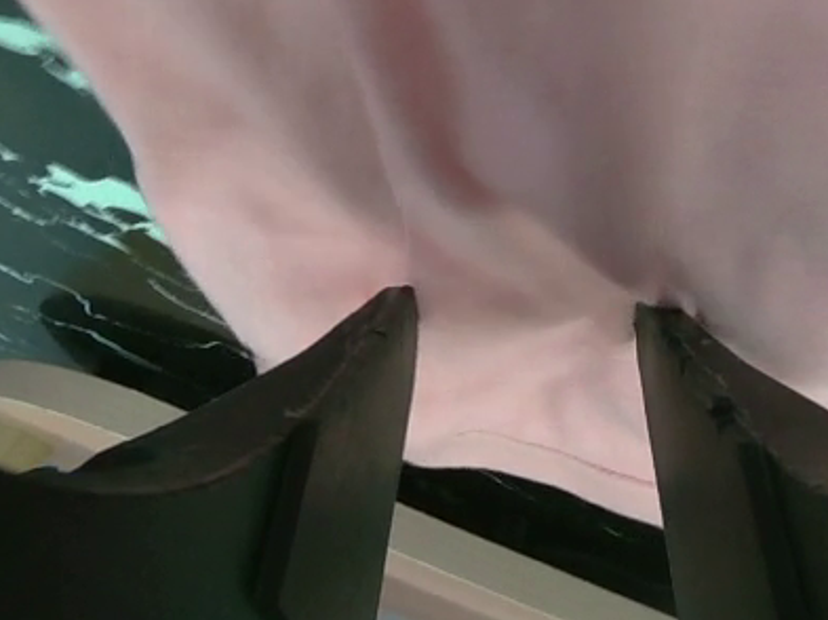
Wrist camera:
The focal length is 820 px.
1. The pink cloth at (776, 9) is on the left or the right of the end effector?
right
2. Checking: how far is the pink cloth from my camera right now (cm)?
approximately 10.2 cm
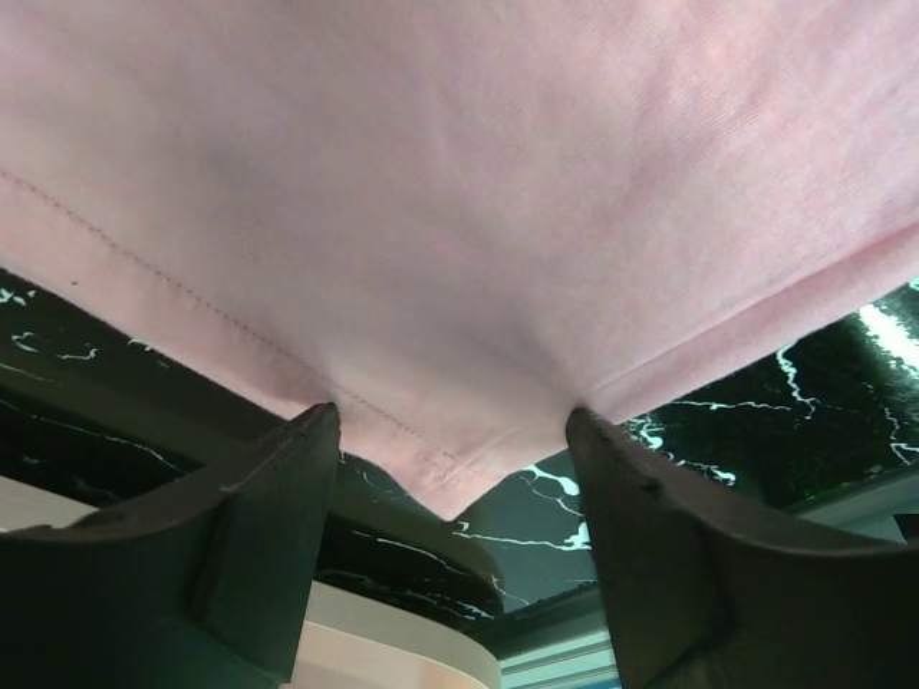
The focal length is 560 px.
3. Checking: how far is the pink cloth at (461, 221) from my camera right now (cm)?
approximately 10.8 cm
